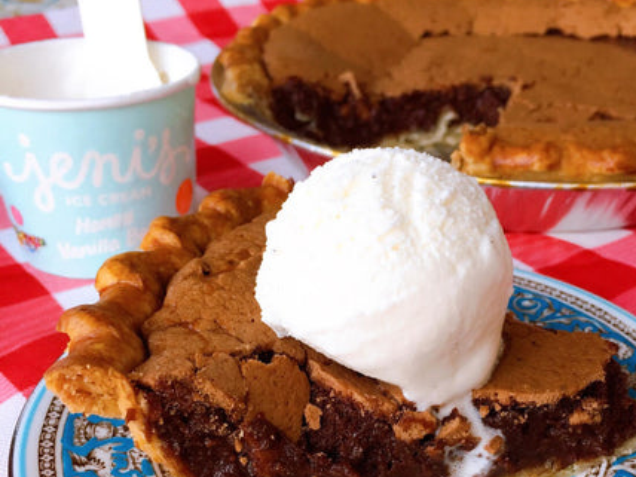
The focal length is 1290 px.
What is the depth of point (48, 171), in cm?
33.7
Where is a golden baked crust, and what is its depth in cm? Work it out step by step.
Pixel: (140, 299)
Endpoints: (60, 397), (271, 174)
Size in the image = sqrt((271 - 60)^2 + (397 - 174)^2) = 307 px
Physical size ≈ 6.6 cm
Depth = focal length * physical size / size in the image = 1290 * 6.6 / 307 = 27.7 cm
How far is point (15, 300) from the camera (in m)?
0.35
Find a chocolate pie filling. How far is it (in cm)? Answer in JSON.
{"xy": [373, 446], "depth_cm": 27.9}
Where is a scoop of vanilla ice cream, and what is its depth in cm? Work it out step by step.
Pixel: (390, 271)
Endpoints: (291, 193), (497, 357)
Size in the image = sqrt((497 - 291)^2 + (357 - 193)^2) = 263 px
Physical size ≈ 5.4 cm
Depth = focal length * physical size / size in the image = 1290 * 5.4 / 263 = 26.5 cm
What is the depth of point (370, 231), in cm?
26.0
